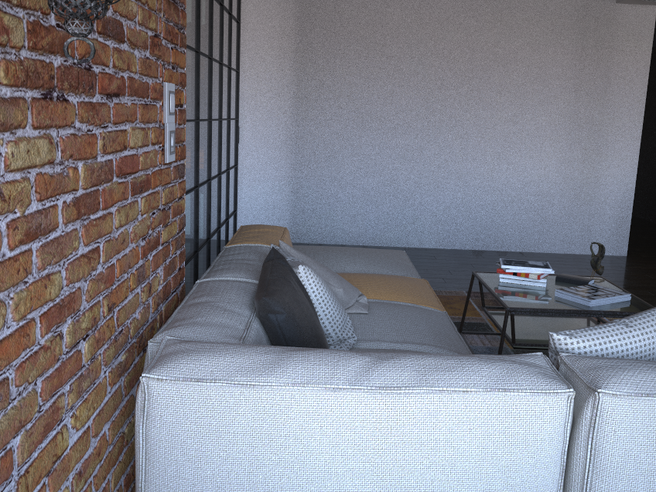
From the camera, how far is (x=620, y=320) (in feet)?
6.48

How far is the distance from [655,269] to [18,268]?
615 centimetres

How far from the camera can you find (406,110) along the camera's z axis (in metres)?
6.56

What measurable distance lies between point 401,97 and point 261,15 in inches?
59.7

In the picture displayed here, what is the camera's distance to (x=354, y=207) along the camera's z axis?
265 inches

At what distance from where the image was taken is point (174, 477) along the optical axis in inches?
62.9

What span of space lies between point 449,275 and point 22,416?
15.3 ft

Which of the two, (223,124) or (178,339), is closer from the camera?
(178,339)

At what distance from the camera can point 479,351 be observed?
3.77 meters

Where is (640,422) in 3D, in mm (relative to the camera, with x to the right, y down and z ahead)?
(735, 415, 1597)

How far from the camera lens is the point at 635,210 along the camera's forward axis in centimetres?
995

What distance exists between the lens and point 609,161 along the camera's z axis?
6.66m

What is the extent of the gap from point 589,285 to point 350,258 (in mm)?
1388

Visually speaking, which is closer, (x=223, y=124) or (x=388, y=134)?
(x=223, y=124)

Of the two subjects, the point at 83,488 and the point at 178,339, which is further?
the point at 178,339

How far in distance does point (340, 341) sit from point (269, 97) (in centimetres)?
438

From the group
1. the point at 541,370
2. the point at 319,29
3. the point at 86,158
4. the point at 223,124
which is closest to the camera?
the point at 86,158

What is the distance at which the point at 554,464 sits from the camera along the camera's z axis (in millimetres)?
1618

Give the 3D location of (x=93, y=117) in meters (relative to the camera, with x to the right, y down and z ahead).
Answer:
(-0.53, -0.29, 1.55)

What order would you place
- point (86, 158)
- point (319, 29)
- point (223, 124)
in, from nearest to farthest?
point (86, 158) < point (223, 124) < point (319, 29)

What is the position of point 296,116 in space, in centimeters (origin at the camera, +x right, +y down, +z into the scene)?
(-30, -124, 657)

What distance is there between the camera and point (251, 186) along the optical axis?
6696mm

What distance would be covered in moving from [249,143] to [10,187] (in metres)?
5.54
